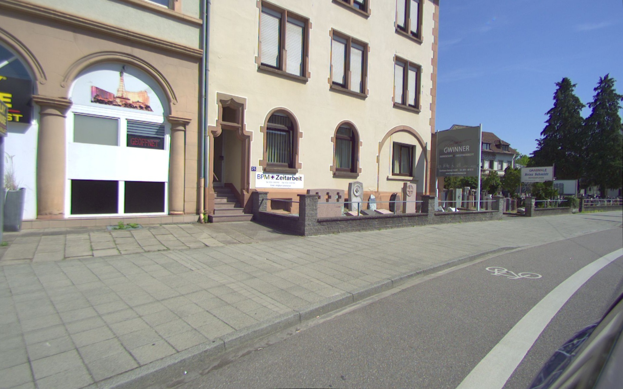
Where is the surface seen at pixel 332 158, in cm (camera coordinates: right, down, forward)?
(107, -131, 1356)

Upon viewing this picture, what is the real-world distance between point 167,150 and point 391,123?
32.2 ft

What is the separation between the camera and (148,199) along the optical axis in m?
8.93

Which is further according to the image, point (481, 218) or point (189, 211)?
point (481, 218)

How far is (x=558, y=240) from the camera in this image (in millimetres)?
10085

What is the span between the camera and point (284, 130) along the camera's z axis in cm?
1139

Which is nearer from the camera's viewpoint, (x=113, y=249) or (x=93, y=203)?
(x=113, y=249)

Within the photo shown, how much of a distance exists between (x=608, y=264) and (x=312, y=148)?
8666mm

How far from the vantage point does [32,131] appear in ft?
24.4

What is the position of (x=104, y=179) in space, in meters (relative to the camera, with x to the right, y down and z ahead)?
(-5.26, -0.29, 8.37)

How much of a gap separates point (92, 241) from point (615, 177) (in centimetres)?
5207

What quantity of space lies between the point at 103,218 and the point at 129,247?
2641mm

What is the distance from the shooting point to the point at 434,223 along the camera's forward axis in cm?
1173

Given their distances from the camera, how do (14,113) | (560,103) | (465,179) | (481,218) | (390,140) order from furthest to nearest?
(560,103) → (465,179) → (390,140) → (481,218) → (14,113)

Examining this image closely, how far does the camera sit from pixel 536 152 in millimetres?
46306

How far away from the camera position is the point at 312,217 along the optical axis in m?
9.66

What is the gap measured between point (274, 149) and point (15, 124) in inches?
284

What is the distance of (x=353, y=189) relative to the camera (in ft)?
44.0

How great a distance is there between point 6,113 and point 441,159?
1560cm

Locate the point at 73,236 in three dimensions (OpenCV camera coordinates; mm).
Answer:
(-4902, 924, 6763)

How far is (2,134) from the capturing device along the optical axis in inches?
283

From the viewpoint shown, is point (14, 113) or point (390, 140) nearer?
point (14, 113)

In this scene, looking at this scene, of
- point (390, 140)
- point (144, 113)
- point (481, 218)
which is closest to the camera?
point (144, 113)
